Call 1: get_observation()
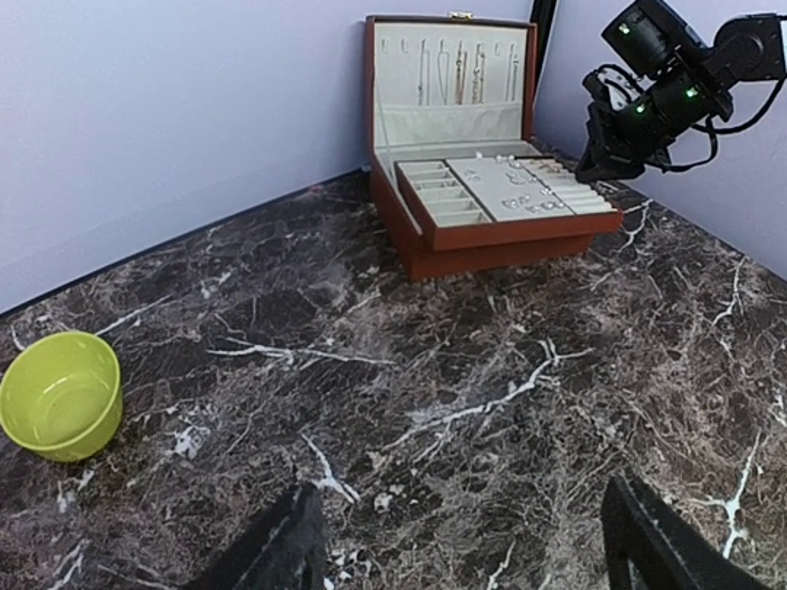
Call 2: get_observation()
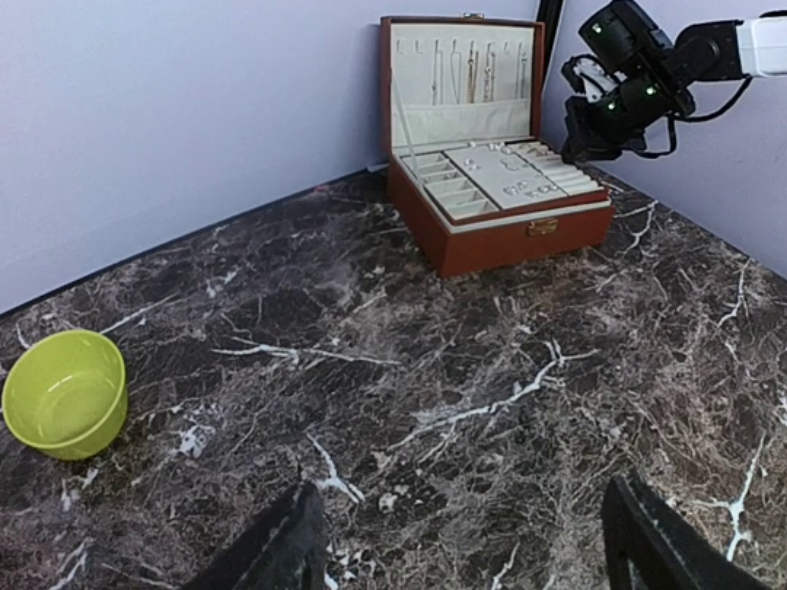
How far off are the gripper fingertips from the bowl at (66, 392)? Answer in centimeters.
Estimated at 40.6 centimetres.
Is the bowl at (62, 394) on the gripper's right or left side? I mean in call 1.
Easy: left.
